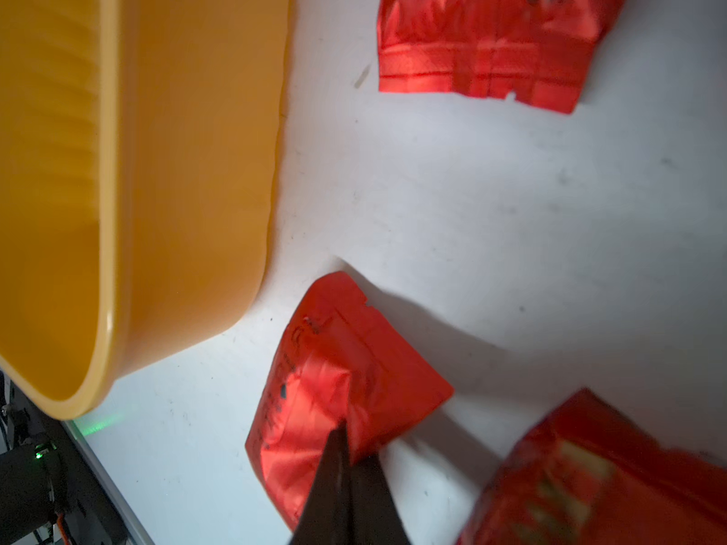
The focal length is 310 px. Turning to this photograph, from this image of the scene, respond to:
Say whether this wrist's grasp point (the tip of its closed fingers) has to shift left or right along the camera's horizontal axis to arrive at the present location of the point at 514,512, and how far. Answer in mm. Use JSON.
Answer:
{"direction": "right", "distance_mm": 41}

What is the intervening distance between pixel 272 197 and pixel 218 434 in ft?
0.392

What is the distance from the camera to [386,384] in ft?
0.274

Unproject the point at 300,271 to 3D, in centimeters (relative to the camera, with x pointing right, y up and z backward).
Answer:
(-2.6, 0.1, -12.1)

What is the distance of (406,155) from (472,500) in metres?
0.106

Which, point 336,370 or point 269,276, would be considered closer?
point 336,370

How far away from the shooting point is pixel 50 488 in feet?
0.770

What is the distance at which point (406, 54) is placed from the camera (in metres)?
0.083

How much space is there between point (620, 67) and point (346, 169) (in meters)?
0.075

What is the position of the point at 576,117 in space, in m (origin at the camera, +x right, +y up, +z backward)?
(0.053, 0.036, -0.080)

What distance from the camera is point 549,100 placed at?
0.072m

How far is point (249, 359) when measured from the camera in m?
0.140

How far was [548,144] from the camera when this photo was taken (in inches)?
3.26

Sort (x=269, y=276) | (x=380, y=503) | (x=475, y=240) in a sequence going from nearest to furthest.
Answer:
(x=380, y=503)
(x=475, y=240)
(x=269, y=276)

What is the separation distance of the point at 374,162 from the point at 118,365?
0.095m

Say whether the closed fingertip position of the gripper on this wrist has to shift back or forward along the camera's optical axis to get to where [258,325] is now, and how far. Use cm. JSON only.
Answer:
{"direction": "forward", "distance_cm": 3.9}

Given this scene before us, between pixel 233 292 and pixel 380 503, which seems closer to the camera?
pixel 380 503

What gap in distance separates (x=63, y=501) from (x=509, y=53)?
1.291 feet

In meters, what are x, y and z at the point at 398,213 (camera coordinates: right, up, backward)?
(0.011, 0.018, -0.102)

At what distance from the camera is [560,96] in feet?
0.232

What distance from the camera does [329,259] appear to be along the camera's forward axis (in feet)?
0.376

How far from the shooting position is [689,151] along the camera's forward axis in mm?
72

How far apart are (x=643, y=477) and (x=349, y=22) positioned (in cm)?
13.8

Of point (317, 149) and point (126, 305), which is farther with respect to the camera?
point (317, 149)

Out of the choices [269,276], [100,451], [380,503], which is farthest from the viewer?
[100,451]

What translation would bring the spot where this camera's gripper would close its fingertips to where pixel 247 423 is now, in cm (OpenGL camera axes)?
(-5.1, -1.9, -4.9)

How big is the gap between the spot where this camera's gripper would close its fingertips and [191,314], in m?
0.064
